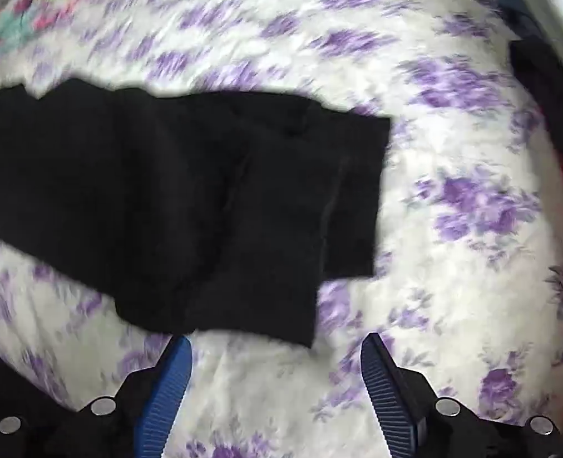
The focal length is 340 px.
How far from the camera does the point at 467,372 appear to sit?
12.5cm

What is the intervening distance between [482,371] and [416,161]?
0.12 meters

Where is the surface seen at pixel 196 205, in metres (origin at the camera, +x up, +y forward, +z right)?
(0.014, 0.188, -0.047)

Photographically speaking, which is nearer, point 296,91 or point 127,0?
point 296,91

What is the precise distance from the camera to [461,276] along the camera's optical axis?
14.5 cm

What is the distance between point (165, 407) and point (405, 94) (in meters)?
0.22

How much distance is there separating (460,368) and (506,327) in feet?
0.10

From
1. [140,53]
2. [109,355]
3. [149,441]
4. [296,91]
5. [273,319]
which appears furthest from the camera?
[140,53]

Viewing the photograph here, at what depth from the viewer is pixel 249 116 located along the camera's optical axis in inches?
8.41

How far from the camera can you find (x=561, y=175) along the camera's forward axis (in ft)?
0.49

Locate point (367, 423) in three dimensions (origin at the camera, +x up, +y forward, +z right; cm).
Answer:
(-8.4, 12.9, 3.8)

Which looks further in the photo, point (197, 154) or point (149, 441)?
point (197, 154)

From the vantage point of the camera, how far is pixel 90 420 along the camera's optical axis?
0.202ft

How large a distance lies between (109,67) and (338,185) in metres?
0.33

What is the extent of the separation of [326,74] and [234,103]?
0.07 metres

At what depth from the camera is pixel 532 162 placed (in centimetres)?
15.9

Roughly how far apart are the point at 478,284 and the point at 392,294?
43 millimetres

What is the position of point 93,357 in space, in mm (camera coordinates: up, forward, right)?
(-78, 179, -117)

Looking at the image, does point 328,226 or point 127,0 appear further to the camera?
point 127,0

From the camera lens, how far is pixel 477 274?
0.14 m

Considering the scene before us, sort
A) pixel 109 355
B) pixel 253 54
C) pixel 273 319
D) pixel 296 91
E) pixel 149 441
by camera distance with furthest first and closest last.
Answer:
pixel 253 54 > pixel 296 91 > pixel 109 355 > pixel 273 319 > pixel 149 441

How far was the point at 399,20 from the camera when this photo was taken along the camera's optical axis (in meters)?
0.25

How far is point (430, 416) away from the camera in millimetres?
66
